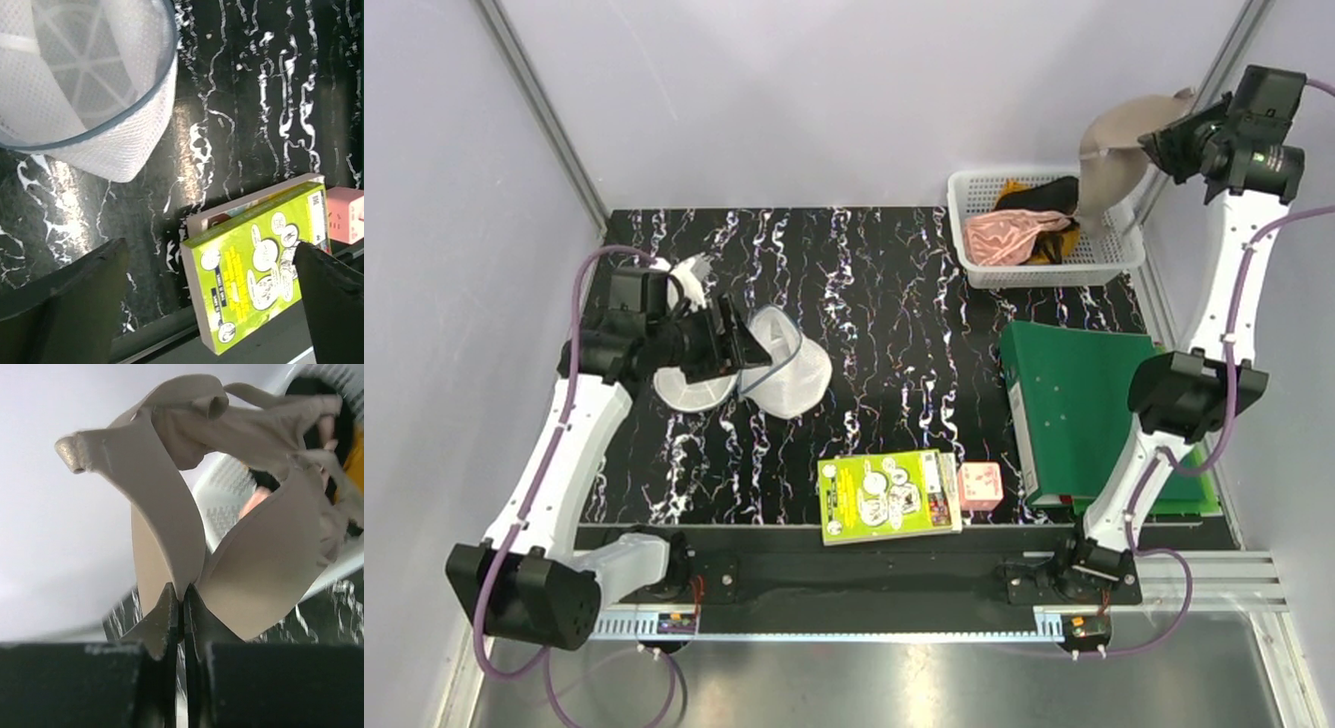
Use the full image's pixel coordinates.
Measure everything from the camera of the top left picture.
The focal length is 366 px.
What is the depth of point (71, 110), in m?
0.28
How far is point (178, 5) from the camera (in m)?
0.35
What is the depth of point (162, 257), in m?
0.39
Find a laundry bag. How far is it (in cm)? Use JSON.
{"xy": [58, 62], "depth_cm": 29.8}
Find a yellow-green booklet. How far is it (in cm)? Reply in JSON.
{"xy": [258, 267], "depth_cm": 40.5}
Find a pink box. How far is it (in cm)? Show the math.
Location: (349, 225)
Edges: (350, 188), (354, 243)
Size in pixels = sqrt((354 - 350)**2 + (243 - 188)**2) = 55 px
Physical size ~ 7.6 cm
Distance = focal length * physical size / size in pixels = 366 * 7.6 / 55 = 50.6 cm
